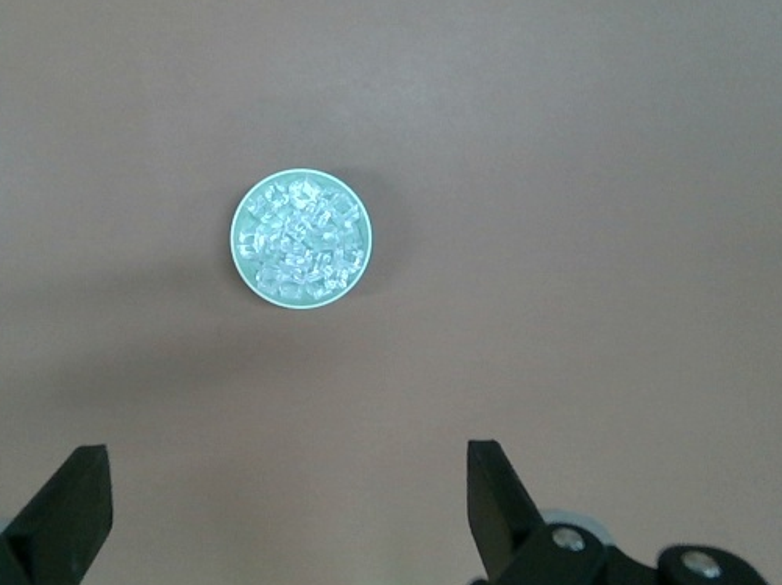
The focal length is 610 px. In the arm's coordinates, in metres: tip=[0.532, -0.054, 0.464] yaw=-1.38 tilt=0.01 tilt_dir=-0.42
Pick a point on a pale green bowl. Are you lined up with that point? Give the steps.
Pale green bowl: at (244, 222)
Going straight down, the gripper lands at: (311, 248)
Error right in the image: about -0.064 m
Error up in the image: about 0.027 m
Image right, in the arm's axes = (cos(yaw), sin(yaw)) = (cos(-1.38), sin(-1.38)) = (0.190, -0.982)
Image up, in the arm's axes = (-sin(yaw), cos(yaw)) = (0.982, 0.190)
Move = error right * image right + error up * image up = -0.064 * (0.190, -0.982) + 0.027 * (0.982, 0.190) = (0.014, 0.068) m
Target = tip + move = (0.532, -0.054) + (0.014, 0.068) = (0.546, 0.014) m
Length of the move = sqrt(0.014^2 + 0.068^2) = 0.069 m
Lined up (within 0.02 m)? 0.069 >= 0.02, so no
